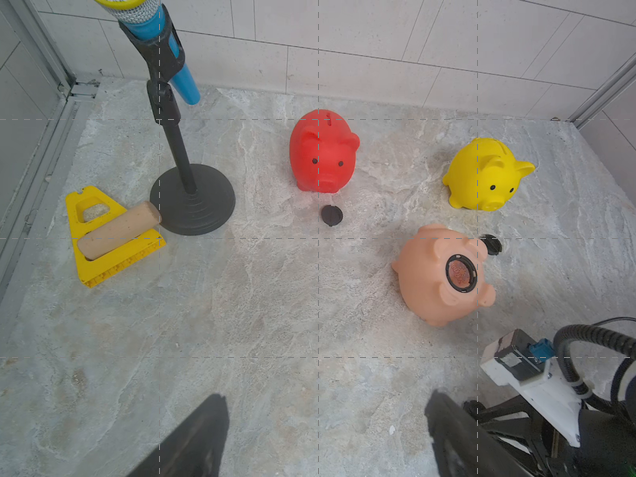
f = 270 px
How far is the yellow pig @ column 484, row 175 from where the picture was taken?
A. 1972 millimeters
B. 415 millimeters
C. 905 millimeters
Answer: B.
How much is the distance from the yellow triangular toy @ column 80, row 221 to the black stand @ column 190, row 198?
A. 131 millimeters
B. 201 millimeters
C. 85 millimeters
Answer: A.
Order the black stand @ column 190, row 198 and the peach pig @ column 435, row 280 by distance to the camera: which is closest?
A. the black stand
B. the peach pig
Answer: B.
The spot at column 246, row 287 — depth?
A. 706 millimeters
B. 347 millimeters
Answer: B.
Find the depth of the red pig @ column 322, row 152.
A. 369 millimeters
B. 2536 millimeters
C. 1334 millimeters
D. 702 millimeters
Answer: A.
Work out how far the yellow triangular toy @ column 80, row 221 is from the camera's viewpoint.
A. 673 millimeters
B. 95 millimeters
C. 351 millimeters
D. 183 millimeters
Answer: C.
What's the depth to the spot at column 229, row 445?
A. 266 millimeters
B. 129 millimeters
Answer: A.
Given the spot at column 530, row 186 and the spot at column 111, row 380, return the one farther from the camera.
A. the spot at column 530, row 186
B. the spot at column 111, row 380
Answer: A.
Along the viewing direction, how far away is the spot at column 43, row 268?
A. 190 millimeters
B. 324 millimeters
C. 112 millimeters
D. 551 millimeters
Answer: B.
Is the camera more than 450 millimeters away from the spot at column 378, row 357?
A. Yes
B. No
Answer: B.
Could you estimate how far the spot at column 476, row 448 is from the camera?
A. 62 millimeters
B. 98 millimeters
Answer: A.
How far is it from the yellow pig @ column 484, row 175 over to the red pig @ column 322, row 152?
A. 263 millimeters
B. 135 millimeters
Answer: A.
